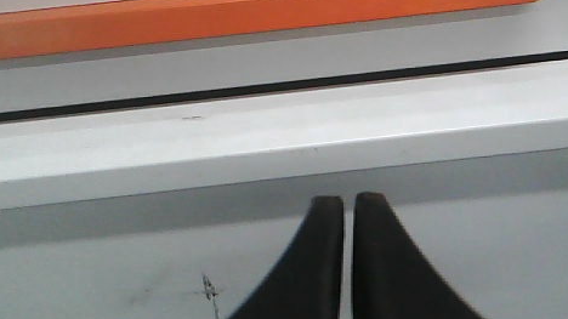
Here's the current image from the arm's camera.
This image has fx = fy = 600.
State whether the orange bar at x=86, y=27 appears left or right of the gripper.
Left for the orange bar at x=86, y=27.
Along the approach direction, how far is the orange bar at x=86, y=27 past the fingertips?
I'd say 23.5 cm.
